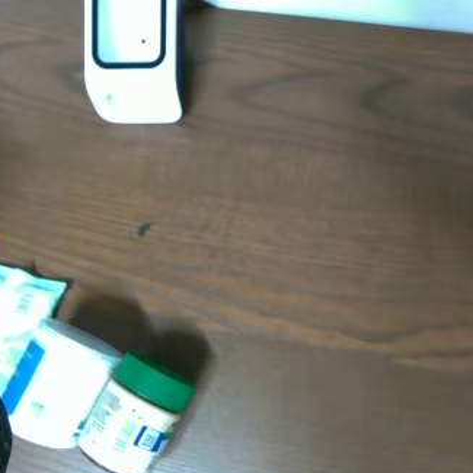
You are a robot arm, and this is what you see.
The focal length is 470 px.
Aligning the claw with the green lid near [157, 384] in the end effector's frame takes 6.6 cm to the left and 17.5 cm down.
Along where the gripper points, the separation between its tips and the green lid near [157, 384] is 22.8 cm.
